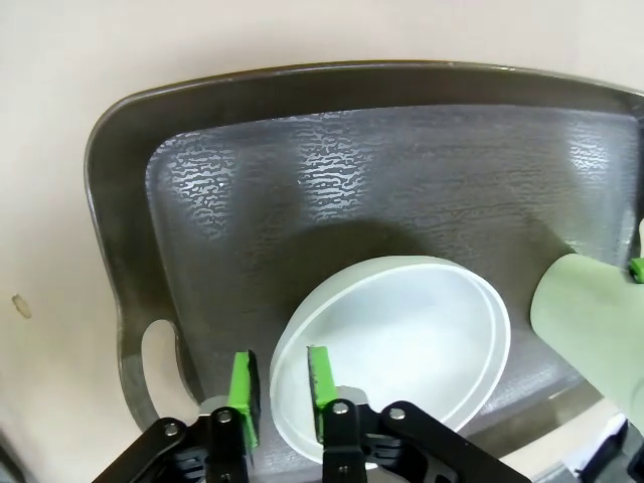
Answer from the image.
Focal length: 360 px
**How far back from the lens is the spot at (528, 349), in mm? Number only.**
235

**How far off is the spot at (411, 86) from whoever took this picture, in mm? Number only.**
146

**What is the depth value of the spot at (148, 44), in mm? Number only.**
134

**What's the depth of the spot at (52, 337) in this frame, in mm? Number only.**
170

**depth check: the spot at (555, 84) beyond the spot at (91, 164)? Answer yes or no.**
yes

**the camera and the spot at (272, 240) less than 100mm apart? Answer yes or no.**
no

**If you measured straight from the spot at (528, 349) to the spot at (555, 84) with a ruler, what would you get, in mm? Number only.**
187

